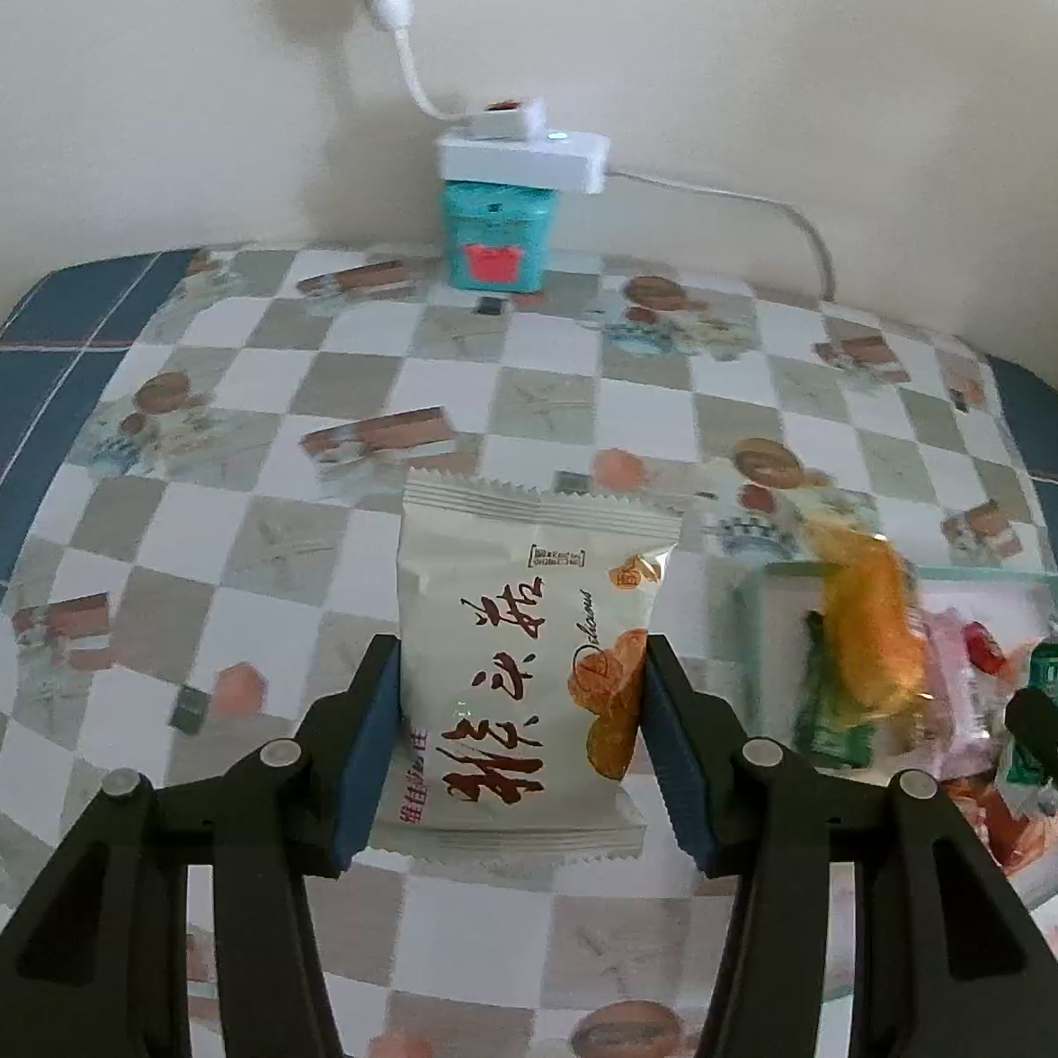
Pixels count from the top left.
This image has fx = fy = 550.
Edge to edge, how wide is the white snack bag at column 524, row 593? Measure in cm. Return JSON. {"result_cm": 4.9}
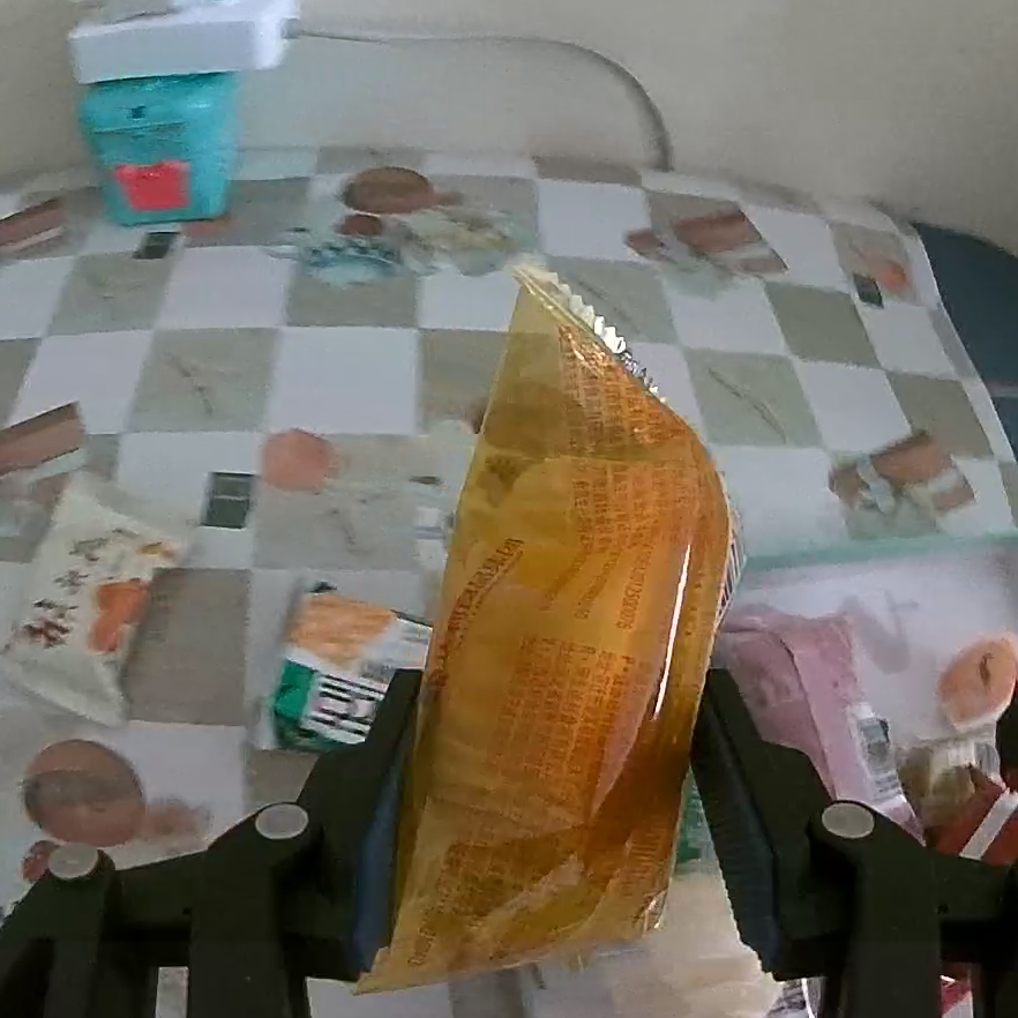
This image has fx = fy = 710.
Edge to edge, how wide is the orange snack bag at column 581, row 601? Measure in cm. Return JSON. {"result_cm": 4.0}
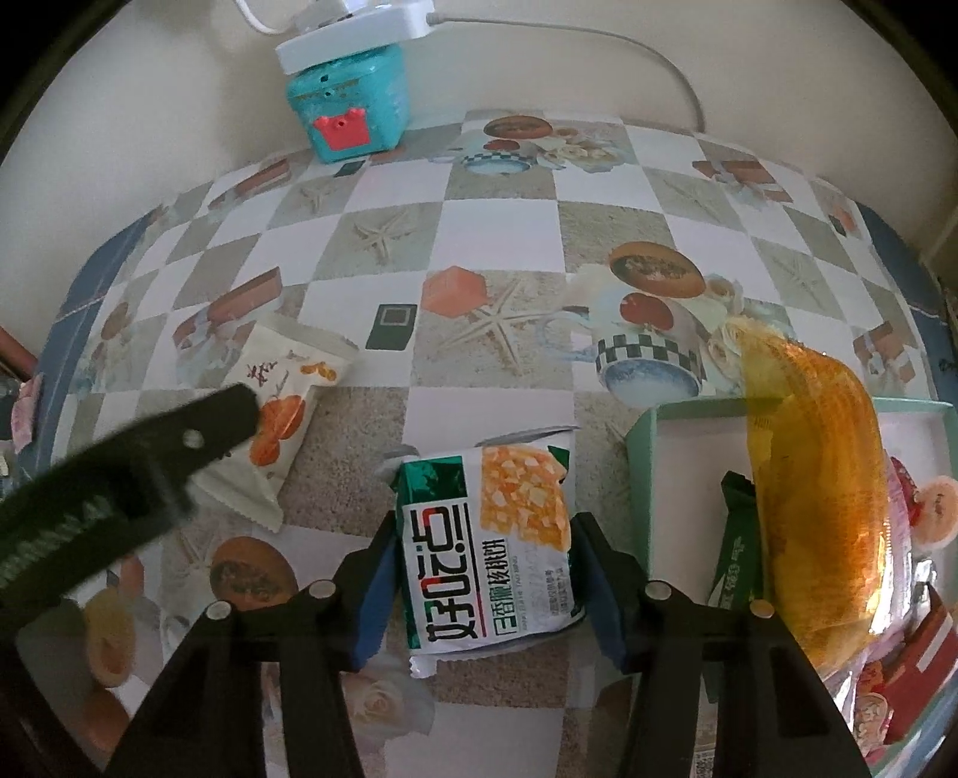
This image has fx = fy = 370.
Edge to edge, how wide is the green snack pack at column 484, row 530? Measure in cm. Return JSON. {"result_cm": 4.6}
